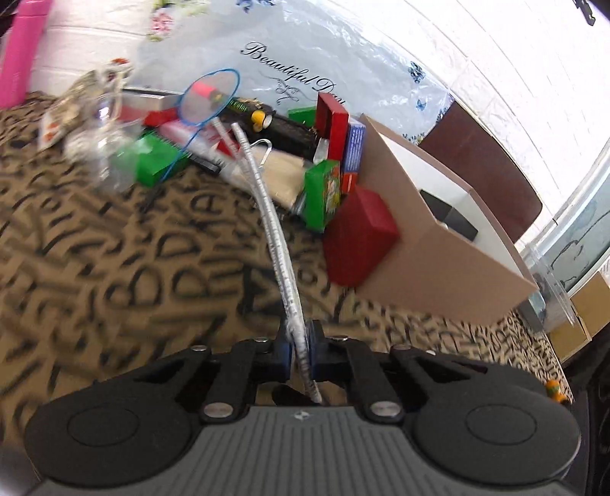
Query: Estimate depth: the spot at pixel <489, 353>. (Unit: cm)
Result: 33.9 cm
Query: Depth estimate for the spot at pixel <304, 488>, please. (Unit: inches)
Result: 1.5 in
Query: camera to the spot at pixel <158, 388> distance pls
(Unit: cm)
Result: 6.3 cm
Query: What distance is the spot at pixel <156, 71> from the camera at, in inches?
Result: 11.9 in
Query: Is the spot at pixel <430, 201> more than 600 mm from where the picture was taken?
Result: Nope
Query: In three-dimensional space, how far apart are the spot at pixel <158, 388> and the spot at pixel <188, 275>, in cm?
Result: 15.0 cm
